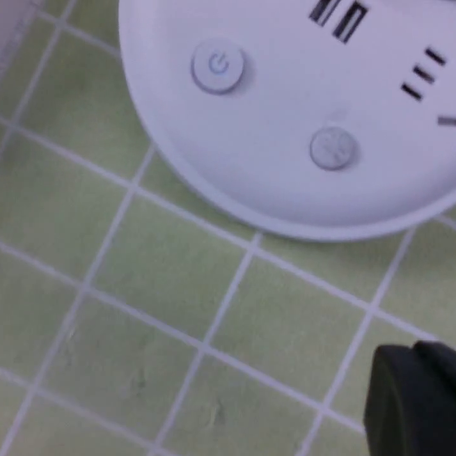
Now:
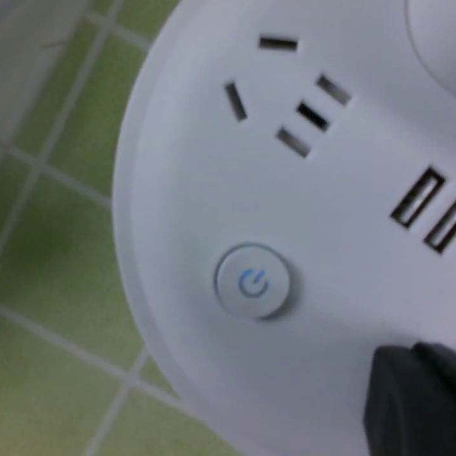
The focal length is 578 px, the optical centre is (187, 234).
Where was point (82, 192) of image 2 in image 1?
[92, 43]
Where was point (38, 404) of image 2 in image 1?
[63, 211]
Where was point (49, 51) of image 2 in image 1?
out of view
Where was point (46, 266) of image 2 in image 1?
[67, 101]
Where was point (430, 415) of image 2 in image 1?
on the gripper
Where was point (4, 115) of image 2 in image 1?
out of view
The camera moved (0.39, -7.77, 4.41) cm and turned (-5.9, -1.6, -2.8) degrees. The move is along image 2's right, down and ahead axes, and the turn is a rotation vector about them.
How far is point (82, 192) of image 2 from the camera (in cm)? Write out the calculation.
Same point in image 1: (92, 43)
Lens distortion: small
Without the rotation = (92, 43) rotated by (5.9, 1.6, 2.8) degrees = (116, -29)
Parallax in y = -29 - 192 = -221 px
Pixels from centre = -29 - 234 = -263 px
Depth = (focal length * move down - pixels from centre * move ahead) / parallax = (578 * (-7.77) - (-263) * 4.41) / (-221) = (-4491.06 - (-1159.83)) / (-221) = -3331.23 / (-221) = 15.1 cm
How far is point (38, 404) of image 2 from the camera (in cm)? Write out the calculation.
Same point in image 1: (63, 211)
Lens distortion: small
Without the rotation = (63, 211) rotated by (5.9, 1.6, 2.8) degrees = (81, 146)
Parallax in y = 146 - 404 = -258 px
Pixels from centre = 146 - 234 = -88 px
Depth = (focal length * move down - pixels from centre * move ahead) / parallax = (578 * (-7.77) - (-88) * 4.41) / (-258) = (-4491.06 - (-388.08)) / (-258) = -4102.98 / (-258) = 15.9 cm
